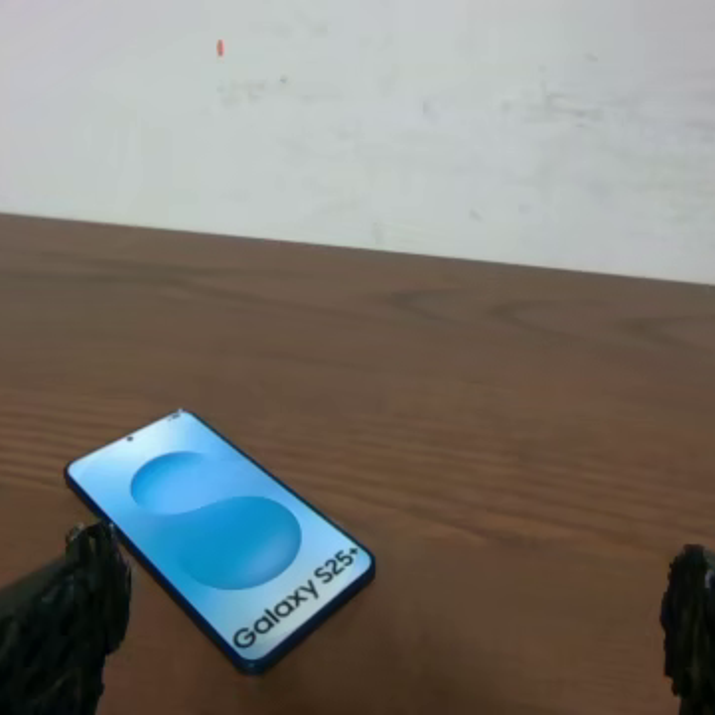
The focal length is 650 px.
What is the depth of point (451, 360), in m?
0.459
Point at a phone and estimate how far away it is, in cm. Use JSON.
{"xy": [257, 565], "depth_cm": 28.6}
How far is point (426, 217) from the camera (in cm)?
59.4
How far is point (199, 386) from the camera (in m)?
0.409
